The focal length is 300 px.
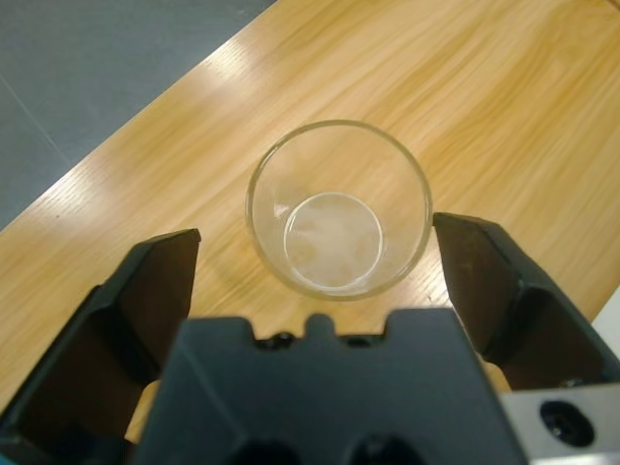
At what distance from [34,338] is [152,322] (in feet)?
0.55

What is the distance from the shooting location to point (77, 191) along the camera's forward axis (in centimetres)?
20.3

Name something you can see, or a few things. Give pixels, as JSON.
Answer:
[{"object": "small clear glass tumbler", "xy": [337, 207]}]

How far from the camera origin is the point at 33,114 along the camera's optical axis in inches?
43.08

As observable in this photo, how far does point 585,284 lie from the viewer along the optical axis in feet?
0.61

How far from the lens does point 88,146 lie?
41.67 inches

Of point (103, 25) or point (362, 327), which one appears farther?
point (103, 25)

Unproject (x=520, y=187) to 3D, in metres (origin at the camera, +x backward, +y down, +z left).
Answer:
(-0.200, -0.029, -0.139)

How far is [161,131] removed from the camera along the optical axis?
0.694 feet

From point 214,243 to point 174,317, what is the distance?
4.06 inches

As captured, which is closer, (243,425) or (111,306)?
(243,425)

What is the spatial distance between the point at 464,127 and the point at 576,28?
0.13 metres

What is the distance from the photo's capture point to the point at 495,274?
0.08 m

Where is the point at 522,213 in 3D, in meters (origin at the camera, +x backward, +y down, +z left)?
(-0.196, -0.013, -0.139)

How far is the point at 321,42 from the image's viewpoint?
0.23 m

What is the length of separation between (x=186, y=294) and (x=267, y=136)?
0.447ft

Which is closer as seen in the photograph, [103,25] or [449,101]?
[449,101]

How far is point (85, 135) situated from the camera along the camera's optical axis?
1.07 meters
